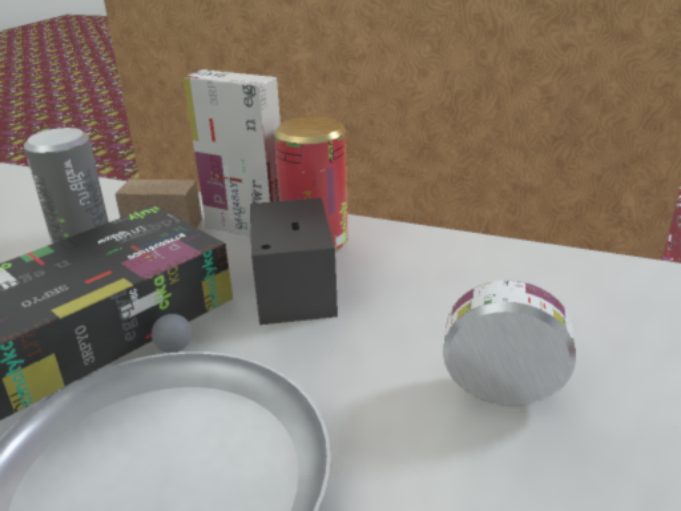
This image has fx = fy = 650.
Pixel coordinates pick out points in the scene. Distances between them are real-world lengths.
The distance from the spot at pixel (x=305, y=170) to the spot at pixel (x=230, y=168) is 3.8 inches.
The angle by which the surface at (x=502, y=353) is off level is 90°.
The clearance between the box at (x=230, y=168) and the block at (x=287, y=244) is 1.8 inches.
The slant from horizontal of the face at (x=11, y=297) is 0°.
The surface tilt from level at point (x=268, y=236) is 0°.
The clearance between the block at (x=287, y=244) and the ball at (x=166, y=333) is 2.2 inches.
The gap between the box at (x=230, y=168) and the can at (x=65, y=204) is 4.0 inches.
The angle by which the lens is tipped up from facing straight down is 60°.
